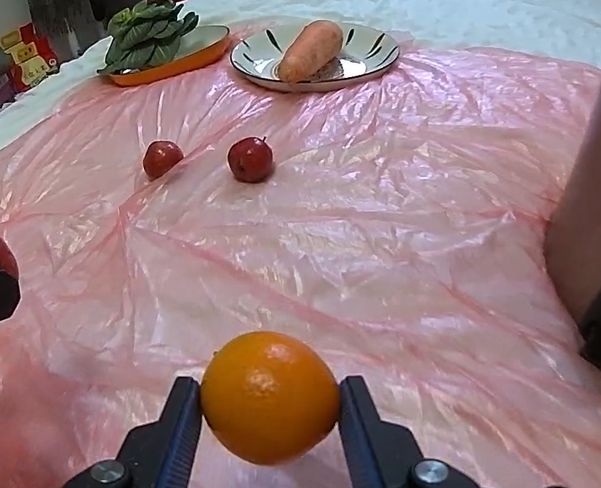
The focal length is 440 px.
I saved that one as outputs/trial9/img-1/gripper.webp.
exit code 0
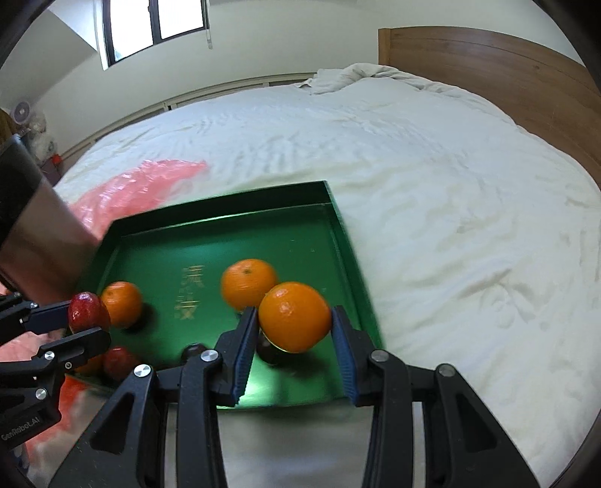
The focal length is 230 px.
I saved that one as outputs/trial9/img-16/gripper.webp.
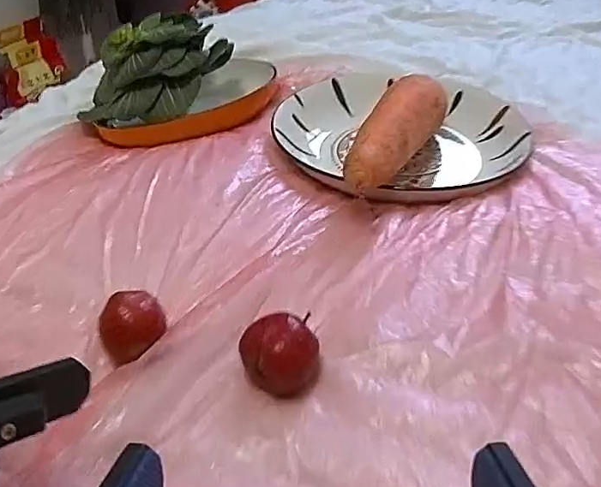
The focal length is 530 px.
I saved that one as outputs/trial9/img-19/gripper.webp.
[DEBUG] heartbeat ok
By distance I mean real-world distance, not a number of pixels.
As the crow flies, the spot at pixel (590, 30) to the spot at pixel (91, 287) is 0.742 metres.
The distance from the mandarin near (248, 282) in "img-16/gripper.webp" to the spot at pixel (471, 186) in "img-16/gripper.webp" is 0.325 metres.
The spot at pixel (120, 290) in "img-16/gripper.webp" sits 0.165 metres from the camera.
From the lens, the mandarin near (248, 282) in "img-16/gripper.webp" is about 0.167 metres away.
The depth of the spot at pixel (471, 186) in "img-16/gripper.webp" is 0.253 metres.
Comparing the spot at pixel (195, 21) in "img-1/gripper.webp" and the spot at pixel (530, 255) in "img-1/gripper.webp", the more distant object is the spot at pixel (195, 21) in "img-1/gripper.webp".
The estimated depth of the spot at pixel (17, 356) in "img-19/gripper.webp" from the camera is 0.233 metres.
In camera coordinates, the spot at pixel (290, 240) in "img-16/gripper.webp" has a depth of 0.241 metres.
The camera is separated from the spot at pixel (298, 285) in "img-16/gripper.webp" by 0.120 metres.
